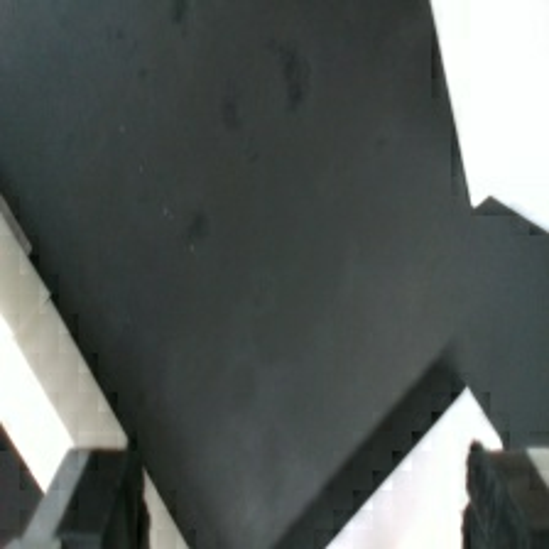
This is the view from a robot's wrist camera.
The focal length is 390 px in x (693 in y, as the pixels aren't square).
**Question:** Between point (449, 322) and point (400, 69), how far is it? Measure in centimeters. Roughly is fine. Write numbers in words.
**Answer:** Eight centimetres.

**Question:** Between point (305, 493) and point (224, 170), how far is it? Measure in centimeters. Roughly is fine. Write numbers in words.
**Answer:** Eleven centimetres.

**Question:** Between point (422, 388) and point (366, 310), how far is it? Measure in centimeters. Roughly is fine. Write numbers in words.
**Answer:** Four centimetres.

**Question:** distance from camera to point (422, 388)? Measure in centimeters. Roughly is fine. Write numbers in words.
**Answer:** Twenty-one centimetres.

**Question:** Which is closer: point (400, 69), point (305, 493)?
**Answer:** Point (400, 69).

